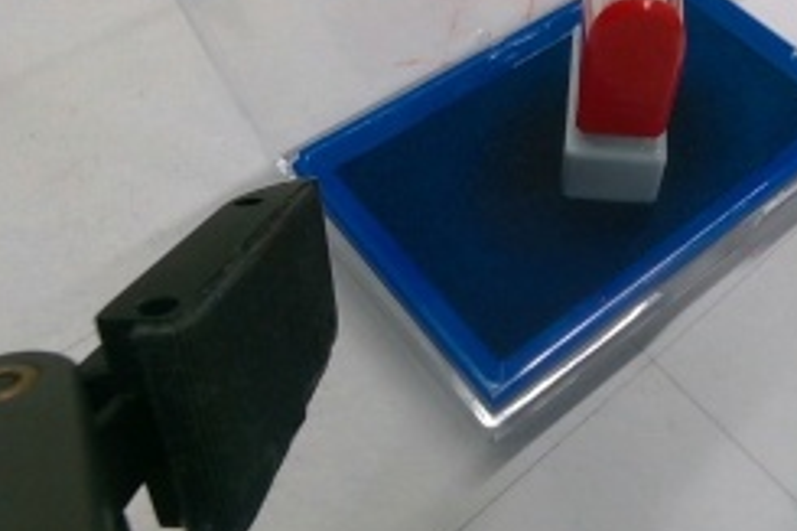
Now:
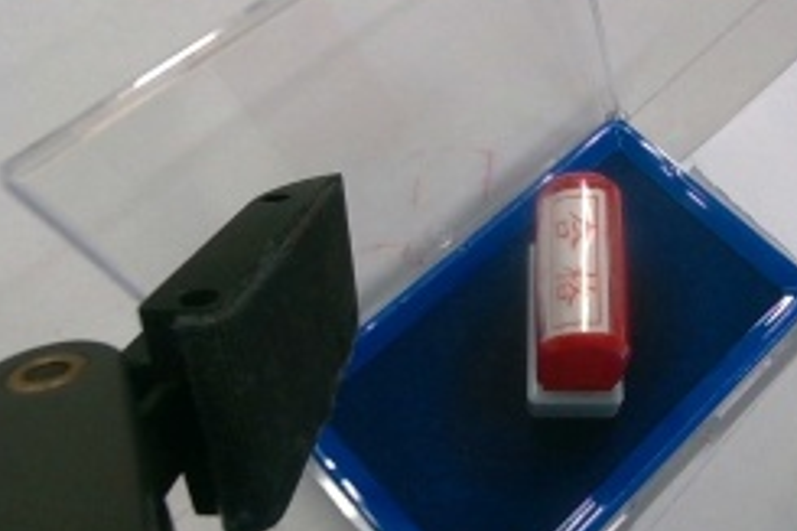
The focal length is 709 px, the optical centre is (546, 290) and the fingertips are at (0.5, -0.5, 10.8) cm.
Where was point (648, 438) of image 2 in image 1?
[688, 224]
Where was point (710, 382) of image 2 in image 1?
[756, 178]
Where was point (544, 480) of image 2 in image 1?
[573, 255]
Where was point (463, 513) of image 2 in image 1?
[484, 276]
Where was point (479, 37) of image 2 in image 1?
out of view
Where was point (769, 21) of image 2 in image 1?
out of view
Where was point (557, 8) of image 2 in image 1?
out of view
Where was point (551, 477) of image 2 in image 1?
[580, 252]
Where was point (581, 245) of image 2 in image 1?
out of view
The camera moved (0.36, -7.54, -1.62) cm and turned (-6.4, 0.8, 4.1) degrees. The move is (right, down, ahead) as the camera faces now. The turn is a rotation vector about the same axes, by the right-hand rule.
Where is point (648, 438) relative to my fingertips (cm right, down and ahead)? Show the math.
Same point in image 1: (688, 224)
Lens distortion: small
Corrected for the turn = (688, 224) rotated by (6.4, -0.8, -4.1) degrees = (672, 133)
Disparity in y = 133 − 438 = -305 px
Pixels from centre = 133 − 290 = -157 px
Depth = (focal length × move down − pixels from centre × move ahead) / disparity = (709 × (-7.54) − (-157) × (-1.62)) / (-305) = (-5345.86 − 254.34) / (-305) = -5600.2 / (-305) = 18.4 cm
Right of the camera = (x − centre x) × depth / focal length = (648 − 546) × 18.4 / 709 = 2.6 cm
Down from the camera = (y − centre y) × depth / focal length = (438 − 290) × 18.4 / 709 = 3.8 cm
Offset = (right, down, depth) − fingertips = (2.6, 3.8, 18.4) − (0.5, -0.5, 10.8) = (2.1, 4.3, 7.6) cm
Between the fingers? no
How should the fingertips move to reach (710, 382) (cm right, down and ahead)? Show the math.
Same point in image 1: (756, 178)
Lens distortion: small
Corrected for the turn = (756, 178) rotated by (6.4, -0.8, -4.1) degrees = (739, 81)
Disparity in y = 81 − 382 = -301 px
Pixels from centre = 81 − 290 = -209 px
Depth = (focal length × move down − pixels from centre × move ahead) / disparity = (709 × (-7.54) − (-209) × (-1.62)) / (-301) = (-5345.86 − 338.58) / (-301) = -5684.44 / (-301) = 18.9 cm
Right of the camera = (x − centre x) × depth / focal length = (710 − 546) × 18.9 / 709 = 4.4 cm
Down from the camera = (y − centre y) × depth / focal length = (382 − 290) × 18.9 / 709 = 2.5 cm
Offset = (right, down, depth) − fingertips = (4.4, 2.5, 18.9) − (0.5, -0.5, 10.8) = (3.9, 3.0, 8.1) cm
Between the fingers? no
